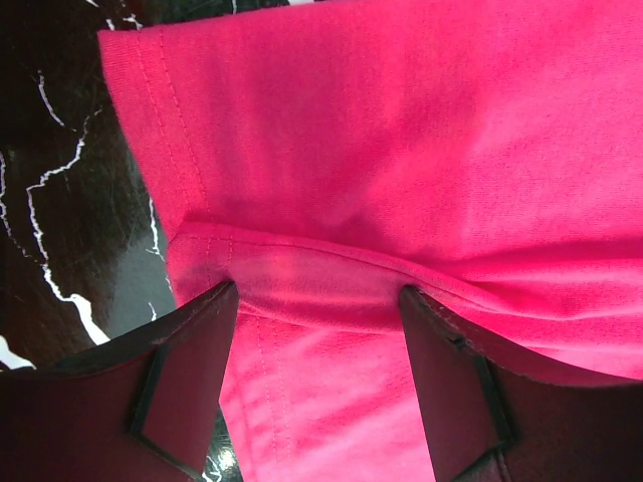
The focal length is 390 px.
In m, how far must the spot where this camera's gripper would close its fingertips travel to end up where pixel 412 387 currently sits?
0.060

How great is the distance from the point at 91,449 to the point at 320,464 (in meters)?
0.156

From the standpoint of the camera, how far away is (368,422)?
177 millimetres

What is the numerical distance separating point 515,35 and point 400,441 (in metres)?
0.167

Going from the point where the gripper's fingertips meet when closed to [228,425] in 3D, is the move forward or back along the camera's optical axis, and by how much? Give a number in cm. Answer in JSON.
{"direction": "forward", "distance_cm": 3.9}

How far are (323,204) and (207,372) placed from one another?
0.210ft

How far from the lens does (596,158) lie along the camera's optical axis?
0.119 metres

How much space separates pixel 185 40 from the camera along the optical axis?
11.6 centimetres

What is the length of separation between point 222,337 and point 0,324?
122mm

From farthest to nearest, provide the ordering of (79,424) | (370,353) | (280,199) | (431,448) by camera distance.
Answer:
(370,353) → (280,199) → (431,448) → (79,424)

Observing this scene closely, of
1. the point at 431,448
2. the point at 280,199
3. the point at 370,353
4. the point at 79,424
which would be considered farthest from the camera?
the point at 370,353

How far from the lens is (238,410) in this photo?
182 mm

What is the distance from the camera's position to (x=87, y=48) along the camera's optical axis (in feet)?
0.401

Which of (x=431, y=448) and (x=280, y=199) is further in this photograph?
(x=280, y=199)

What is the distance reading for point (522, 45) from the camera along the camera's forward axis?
0.349 feet

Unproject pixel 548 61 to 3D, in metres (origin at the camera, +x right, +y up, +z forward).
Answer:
(0.063, 0.051, 0.108)

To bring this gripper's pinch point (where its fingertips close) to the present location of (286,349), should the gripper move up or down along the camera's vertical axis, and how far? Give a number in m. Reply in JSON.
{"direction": "down", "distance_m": 0.025}

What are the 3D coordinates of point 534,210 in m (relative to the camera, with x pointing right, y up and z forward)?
(0.070, 0.011, 0.128)

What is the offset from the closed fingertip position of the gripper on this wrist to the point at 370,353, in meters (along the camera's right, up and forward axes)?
(0.021, -0.025, 0.011)

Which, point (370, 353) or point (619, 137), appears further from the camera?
point (370, 353)

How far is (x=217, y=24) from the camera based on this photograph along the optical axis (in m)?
0.113

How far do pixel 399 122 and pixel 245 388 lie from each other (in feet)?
0.426

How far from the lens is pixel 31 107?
0.132 meters

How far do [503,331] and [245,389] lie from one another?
0.111 m

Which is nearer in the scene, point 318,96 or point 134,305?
point 318,96

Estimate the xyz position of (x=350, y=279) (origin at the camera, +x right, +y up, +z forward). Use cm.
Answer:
(1.0, -1.2, 13.9)

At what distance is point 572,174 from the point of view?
0.399ft
